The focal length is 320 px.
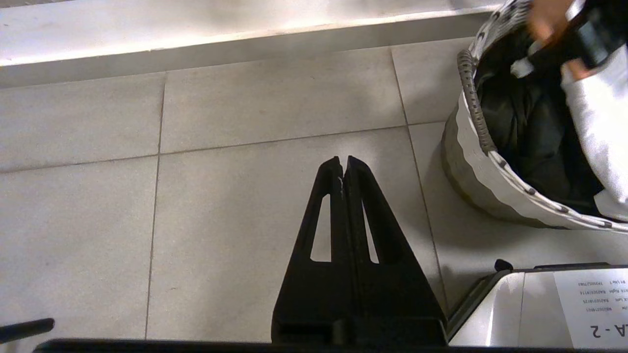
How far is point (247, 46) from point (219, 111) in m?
0.170

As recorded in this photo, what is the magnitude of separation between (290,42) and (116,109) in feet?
1.528

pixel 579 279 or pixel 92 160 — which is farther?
pixel 92 160

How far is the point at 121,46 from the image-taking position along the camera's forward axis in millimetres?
749

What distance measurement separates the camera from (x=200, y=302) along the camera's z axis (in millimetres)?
634

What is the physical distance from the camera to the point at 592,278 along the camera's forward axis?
0.397 meters

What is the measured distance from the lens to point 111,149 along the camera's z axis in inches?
29.76

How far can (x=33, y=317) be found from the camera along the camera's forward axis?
0.637 m

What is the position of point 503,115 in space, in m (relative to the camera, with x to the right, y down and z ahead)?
(0.252, -0.085, 0.435)

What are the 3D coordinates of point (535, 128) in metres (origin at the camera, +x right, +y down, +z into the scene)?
(0.284, -0.064, 0.418)

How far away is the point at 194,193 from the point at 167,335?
0.289m

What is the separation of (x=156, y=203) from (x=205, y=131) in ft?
0.654

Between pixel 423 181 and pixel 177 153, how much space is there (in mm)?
564

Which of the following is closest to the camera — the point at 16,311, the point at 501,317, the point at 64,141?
the point at 501,317

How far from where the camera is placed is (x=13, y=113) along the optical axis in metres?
0.799

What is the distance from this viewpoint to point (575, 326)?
381 mm

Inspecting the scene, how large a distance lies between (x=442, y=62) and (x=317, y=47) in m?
0.315

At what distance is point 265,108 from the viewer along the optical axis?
2.549 ft

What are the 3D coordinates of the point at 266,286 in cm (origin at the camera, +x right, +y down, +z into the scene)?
(-10.2, 21.6, 64.1)

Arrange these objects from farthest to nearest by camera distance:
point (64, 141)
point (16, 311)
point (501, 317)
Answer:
1. point (64, 141)
2. point (16, 311)
3. point (501, 317)

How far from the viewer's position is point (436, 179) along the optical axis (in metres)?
0.702

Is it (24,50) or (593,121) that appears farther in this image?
(24,50)

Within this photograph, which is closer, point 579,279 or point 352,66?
point 579,279
